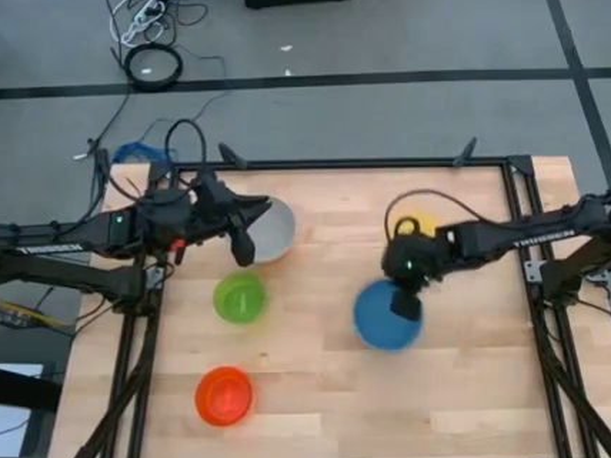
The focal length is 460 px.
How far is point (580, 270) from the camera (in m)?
0.833
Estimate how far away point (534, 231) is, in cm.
70.4
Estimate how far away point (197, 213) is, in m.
0.745
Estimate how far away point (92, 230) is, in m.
0.699
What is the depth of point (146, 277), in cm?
94.4
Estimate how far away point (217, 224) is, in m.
0.740
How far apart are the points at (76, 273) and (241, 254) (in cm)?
35.1
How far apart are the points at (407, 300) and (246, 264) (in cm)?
31.0
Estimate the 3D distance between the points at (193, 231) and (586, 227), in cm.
60.3
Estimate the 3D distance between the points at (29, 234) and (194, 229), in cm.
24.4
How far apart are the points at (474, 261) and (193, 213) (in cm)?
46.6
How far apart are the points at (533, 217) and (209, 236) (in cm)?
52.3
